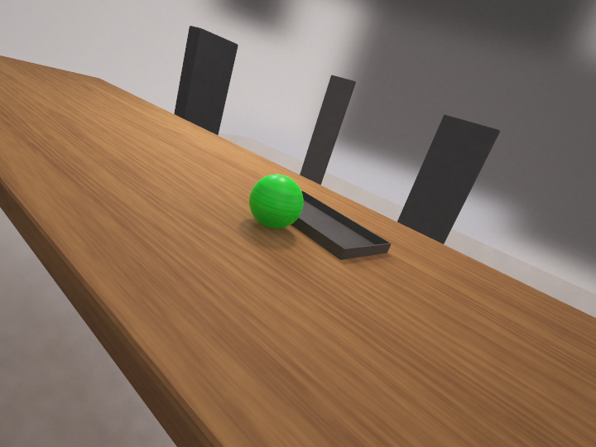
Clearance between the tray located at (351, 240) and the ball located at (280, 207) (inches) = 0.4
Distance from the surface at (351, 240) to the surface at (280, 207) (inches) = 5.1
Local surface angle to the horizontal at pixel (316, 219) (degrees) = 0
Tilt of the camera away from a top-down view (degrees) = 71
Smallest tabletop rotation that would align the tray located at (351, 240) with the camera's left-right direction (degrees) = 49
